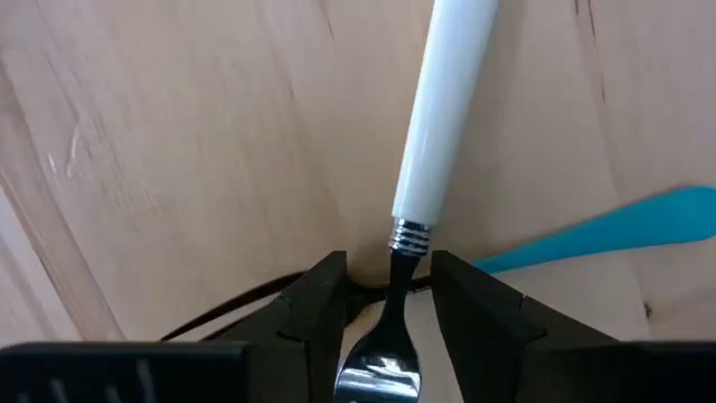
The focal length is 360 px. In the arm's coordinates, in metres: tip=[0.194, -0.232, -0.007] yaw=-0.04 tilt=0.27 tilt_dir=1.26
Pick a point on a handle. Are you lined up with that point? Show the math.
Handle: at (461, 21)
Where the gripper would land: (393, 267)
Gap right in the image ≈ 0.017 m
Gap up in the image ≈ 0.070 m
Image right, in the arm's axes = (cos(yaw), sin(yaw)) = (cos(-0.04), sin(-0.04)) = (0.999, -0.040)
Image up, in the arm's axes = (-sin(yaw), cos(yaw)) = (0.040, 0.999)
Move = gap right * image right + gap up * image up = 0.017 * (0.999, -0.040) + 0.070 * (0.040, 0.999) = (0.020, 0.069) m
New position = tip + move = (0.194, -0.232) + (0.020, 0.069) = (0.214, -0.163) m
Length of the move = sqrt(0.020^2 + 0.069^2) = 0.072 m
Lined up (within 0.02 m)? 0.072 >= 0.02, so no
